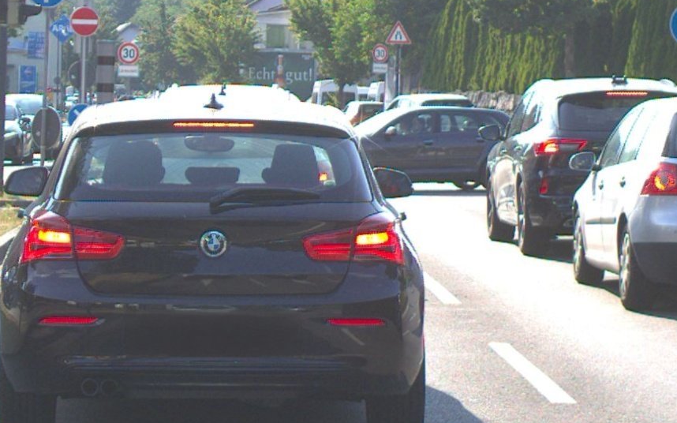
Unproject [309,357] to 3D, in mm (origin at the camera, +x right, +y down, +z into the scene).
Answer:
(-113, 569, 10594)

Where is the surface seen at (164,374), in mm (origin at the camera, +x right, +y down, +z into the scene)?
(-680, 634, 10601)

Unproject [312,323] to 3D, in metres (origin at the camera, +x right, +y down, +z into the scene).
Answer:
(-0.10, 0.43, 10.56)

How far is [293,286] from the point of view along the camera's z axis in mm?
10612

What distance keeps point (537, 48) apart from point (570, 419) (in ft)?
210

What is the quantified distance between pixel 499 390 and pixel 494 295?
6.25 meters

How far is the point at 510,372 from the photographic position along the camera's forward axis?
14518 mm

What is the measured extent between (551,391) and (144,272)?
350 cm

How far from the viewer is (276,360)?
34.4 feet

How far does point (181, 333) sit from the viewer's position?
34.6ft

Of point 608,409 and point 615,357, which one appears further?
point 615,357

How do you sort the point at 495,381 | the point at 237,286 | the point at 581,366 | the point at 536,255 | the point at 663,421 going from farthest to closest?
the point at 536,255, the point at 581,366, the point at 495,381, the point at 663,421, the point at 237,286

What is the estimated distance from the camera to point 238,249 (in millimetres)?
10501

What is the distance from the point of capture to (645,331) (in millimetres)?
17188

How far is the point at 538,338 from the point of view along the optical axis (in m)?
16.6

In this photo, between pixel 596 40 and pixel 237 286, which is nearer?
pixel 237 286

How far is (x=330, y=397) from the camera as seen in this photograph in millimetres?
10643

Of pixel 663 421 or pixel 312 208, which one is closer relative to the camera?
pixel 312 208

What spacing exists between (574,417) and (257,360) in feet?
8.31

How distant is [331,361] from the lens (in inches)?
418

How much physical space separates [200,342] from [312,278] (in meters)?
0.51

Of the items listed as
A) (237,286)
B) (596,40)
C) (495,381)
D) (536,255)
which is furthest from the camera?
(596,40)

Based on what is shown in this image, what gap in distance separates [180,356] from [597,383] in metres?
4.08
